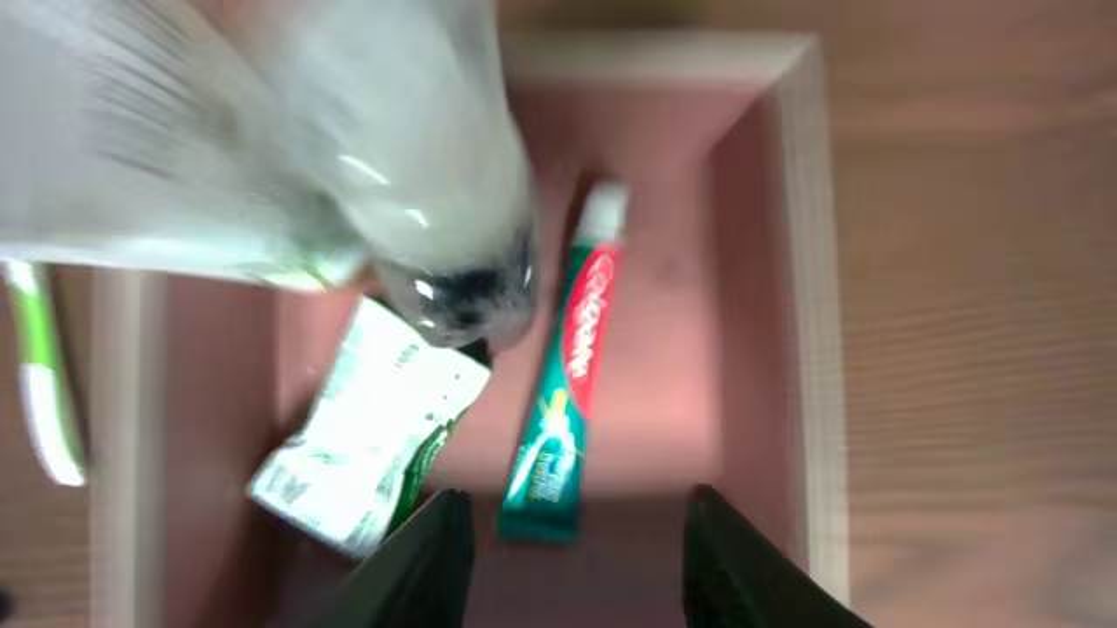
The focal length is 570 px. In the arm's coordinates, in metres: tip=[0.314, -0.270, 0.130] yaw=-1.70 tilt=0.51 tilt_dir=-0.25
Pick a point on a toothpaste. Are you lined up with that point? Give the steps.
Toothpaste: pixel (545, 485)
Spot straight below the gripper: (537, 416)
Gap right in the image: about 0.003 m
Gap up in the image: about -0.029 m
Image right, in the arm's axes = (cos(yaw), sin(yaw)) = (cos(-1.70), sin(-1.70)) = (-0.129, -0.992)
Image up, in the arm's axes = (-sin(yaw), cos(yaw)) = (0.992, -0.129)
Move = gap right * image right + gap up * image up = 0.003 * (-0.129, -0.992) + (-0.029) * (0.992, -0.129) = (-0.029, 0.001) m
Goal = tip + move = (0.314, -0.270) + (-0.029, 0.001) = (0.285, -0.269) m
Length of the move = sqrt((-0.029)^2 + 0.001^2) = 0.029 m
Lined up (within 0.02 m)? 0.029 >= 0.02, so no
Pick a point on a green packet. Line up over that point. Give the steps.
Green packet: pixel (339, 480)
Spot straight below the gripper: (537, 416)
Gap right in the image: about -0.072 m
Gap up in the image: about -0.021 m
Image right, in the arm's axes = (cos(yaw), sin(yaw)) = (cos(-1.70), sin(-1.70)) = (-0.129, -0.992)
Image up, in the arm's axes = (-sin(yaw), cos(yaw)) = (0.992, -0.129)
Move = gap right * image right + gap up * image up = -0.072 * (-0.129, -0.992) + (-0.021) * (0.992, -0.129) = (-0.012, 0.074) m
Goal = tip + move = (0.314, -0.270) + (-0.012, 0.074) = (0.302, -0.196) m
Length of the move = sqrt((-0.012)^2 + 0.074^2) = 0.075 m
Lined up before moving (within 0.02 m)? 0.075 >= 0.02, so no
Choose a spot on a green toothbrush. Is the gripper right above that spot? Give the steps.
Green toothbrush: pixel (44, 382)
Spot straight below the gripper: (537, 416)
Gap right in the image: about -0.201 m
Gap up in the image: about 0.010 m
Image right, in the arm's axes = (cos(yaw), sin(yaw)) = (cos(-1.70), sin(-1.70)) = (-0.129, -0.992)
Image up, in the arm's axes = (-sin(yaw), cos(yaw)) = (0.992, -0.129)
Move = gap right * image right + gap up * image up = -0.201 * (-0.129, -0.992) + 0.010 * (0.992, -0.129) = (0.036, 0.198) m
Goal = tip + move = (0.314, -0.270) + (0.036, 0.198) = (0.350, -0.072) m
Length of the move = sqrt(0.036^2 + 0.198^2) = 0.201 m
Lined up (within 0.02 m)? 0.201 >= 0.02, so no
